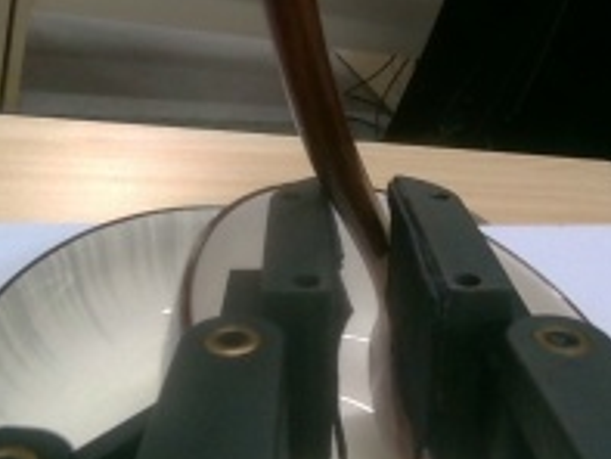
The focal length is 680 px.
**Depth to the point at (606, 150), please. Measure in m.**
1.33m

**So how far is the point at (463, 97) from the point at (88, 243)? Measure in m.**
1.34m

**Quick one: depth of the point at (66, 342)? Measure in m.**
0.19m

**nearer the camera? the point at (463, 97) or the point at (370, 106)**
The point at (463, 97)

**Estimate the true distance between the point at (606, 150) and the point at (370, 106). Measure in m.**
0.84m

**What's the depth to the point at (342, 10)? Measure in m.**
1.59m

